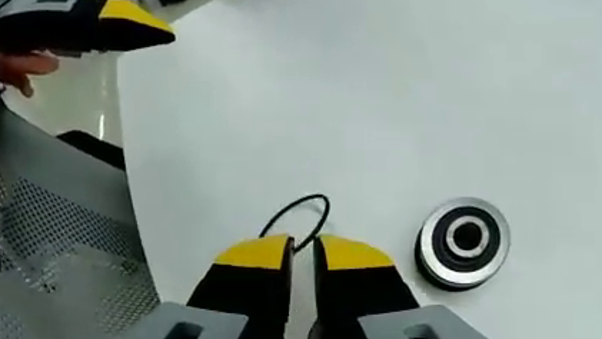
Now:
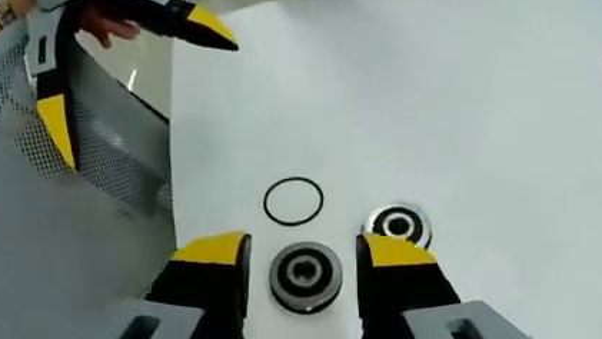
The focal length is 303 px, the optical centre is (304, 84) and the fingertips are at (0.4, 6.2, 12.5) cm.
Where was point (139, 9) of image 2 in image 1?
[44, 28]
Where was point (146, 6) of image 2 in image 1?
[50, 20]
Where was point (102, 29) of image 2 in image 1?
[17, 73]
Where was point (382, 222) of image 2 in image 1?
[442, 234]
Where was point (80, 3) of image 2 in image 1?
out of view
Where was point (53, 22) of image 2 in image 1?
out of view
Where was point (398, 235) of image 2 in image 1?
[466, 247]
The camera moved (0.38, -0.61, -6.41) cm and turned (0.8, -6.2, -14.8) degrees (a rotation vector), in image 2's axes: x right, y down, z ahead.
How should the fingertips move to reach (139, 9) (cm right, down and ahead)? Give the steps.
In image 1: (44, 28)
Lens distortion: too large to triangulate
Depth ≈ 21.5 cm
Right of the camera ≈ -13.4 cm
Down from the camera ≈ -6.2 cm
Offset = (right, down, depth) - fingertips = (-13.4, -6.2, 21.5) - (0.4, 6.2, 12.5) = (-13.8, -12.4, 9.0) cm
Between the fingers? no
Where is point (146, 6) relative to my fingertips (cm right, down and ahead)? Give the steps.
In image 1: (50, 20)
Lens distortion: too large to triangulate
Depth ≈ 21.4 cm
Right of the camera ≈ -12.6 cm
Down from the camera ≈ -6.3 cm
Offset = (right, down, depth) - fingertips = (-12.6, -6.3, 21.4) - (0.4, 6.2, 12.5) = (-13.0, -12.5, 8.9) cm
Between the fingers? no
